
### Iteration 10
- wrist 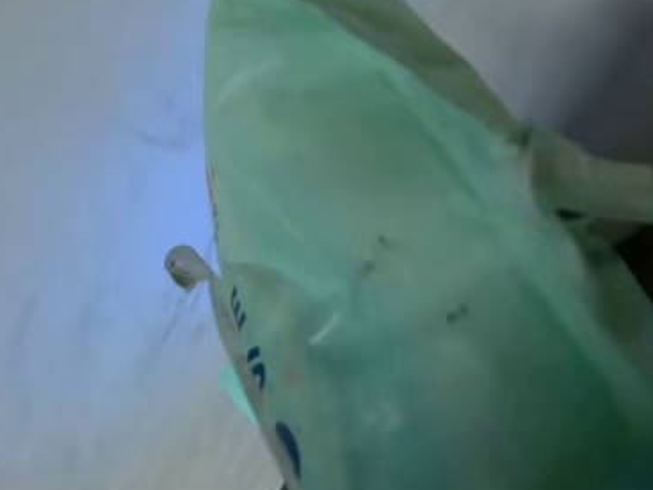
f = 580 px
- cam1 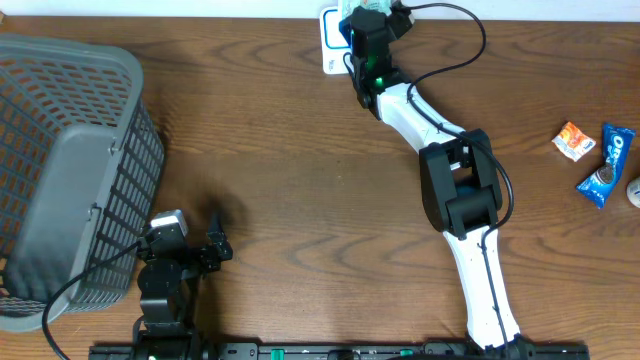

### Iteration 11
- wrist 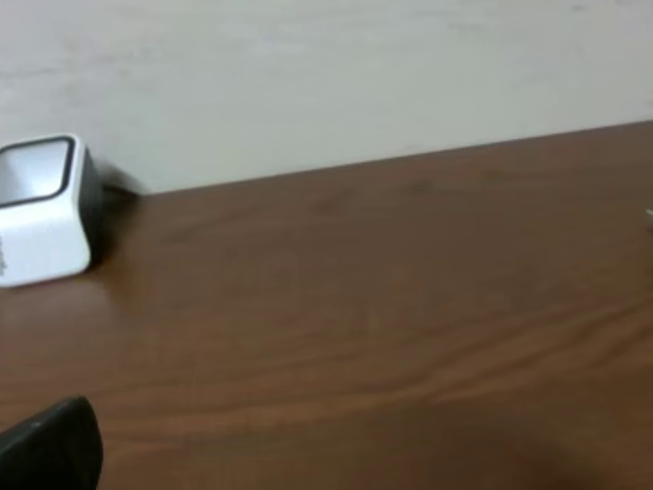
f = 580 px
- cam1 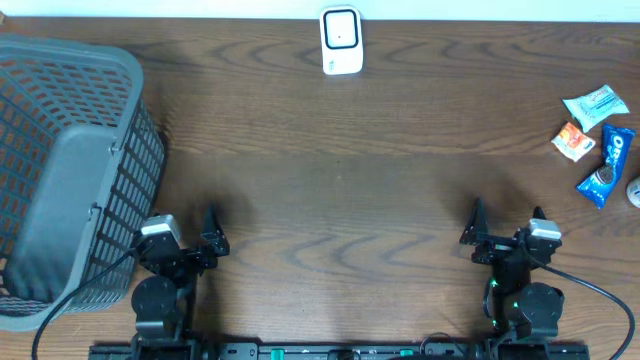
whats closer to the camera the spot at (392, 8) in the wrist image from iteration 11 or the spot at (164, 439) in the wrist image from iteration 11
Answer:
The spot at (164, 439) in the wrist image from iteration 11
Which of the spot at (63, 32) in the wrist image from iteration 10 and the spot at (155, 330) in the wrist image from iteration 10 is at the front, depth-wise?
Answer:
The spot at (63, 32) in the wrist image from iteration 10
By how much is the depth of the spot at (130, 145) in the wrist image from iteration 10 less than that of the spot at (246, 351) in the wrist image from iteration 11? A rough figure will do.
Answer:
240 mm
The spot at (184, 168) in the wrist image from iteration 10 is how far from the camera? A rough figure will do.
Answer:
About 153 mm
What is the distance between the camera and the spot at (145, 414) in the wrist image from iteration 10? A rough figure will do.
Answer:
About 209 mm
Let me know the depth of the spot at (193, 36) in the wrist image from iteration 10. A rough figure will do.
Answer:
About 133 mm
